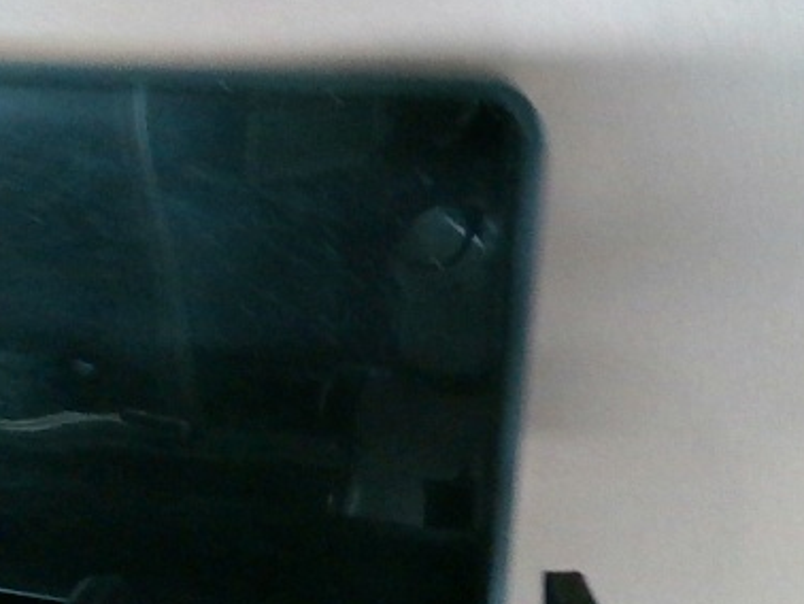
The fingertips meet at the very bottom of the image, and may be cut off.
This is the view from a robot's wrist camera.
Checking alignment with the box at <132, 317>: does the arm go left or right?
left
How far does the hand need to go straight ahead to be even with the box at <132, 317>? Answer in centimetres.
11.3
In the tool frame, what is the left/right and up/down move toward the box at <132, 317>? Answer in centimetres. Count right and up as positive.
[-7.3, 4.0]
